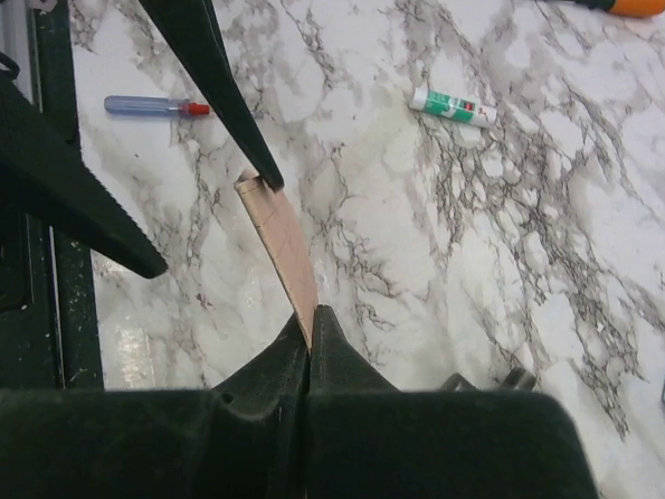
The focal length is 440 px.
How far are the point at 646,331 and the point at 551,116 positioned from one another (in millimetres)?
228

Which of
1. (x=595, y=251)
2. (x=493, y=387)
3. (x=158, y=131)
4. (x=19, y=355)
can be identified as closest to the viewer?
(x=19, y=355)

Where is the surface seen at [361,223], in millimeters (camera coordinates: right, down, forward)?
(25, -22, 377)

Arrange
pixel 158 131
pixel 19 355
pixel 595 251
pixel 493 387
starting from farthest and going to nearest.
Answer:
pixel 595 251 → pixel 158 131 → pixel 493 387 → pixel 19 355

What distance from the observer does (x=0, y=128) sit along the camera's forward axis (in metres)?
0.087

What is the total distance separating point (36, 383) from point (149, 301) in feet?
0.297

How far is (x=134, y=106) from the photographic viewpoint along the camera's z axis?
37.1 cm

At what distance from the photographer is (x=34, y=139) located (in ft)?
0.320

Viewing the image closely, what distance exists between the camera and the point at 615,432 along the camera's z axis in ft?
1.131

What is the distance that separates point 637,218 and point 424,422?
19.36 inches

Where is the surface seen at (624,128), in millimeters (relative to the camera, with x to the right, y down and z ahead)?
(312, -130, 464)

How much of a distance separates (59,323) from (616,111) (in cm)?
56.9

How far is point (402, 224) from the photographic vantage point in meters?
0.382

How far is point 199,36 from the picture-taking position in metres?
0.093

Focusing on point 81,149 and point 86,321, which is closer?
point 86,321

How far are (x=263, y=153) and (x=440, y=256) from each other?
0.289 metres

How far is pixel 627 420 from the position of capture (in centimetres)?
35.0

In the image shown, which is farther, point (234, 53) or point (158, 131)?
point (234, 53)

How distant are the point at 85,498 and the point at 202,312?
0.314 meters

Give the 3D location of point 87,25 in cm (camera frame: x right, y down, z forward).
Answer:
(-22.7, -20.8, 40.7)

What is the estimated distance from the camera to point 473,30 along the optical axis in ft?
1.578

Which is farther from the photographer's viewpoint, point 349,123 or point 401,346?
point 349,123

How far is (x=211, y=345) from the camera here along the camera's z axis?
1.060ft
